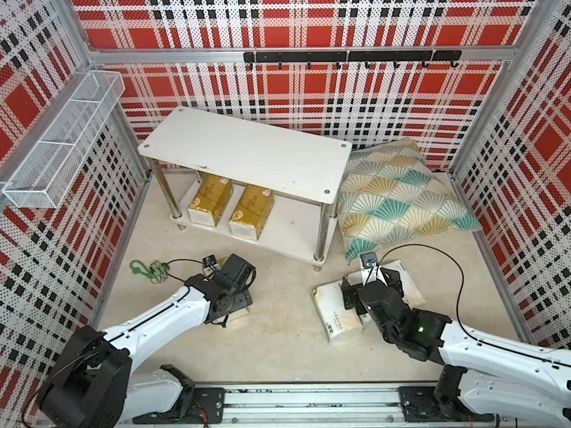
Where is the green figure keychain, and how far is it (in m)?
(157, 272), 0.953 m
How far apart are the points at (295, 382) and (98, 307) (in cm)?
60.5
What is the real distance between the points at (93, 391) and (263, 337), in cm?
49.7
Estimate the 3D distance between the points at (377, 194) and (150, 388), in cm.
71.3
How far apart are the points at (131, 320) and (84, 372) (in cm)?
8.8
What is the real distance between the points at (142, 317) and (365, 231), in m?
0.600
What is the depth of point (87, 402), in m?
0.407
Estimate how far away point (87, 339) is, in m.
0.437
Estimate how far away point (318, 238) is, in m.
0.831
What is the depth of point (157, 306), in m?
0.538
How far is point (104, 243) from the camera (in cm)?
101.5
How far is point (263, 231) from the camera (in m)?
0.984
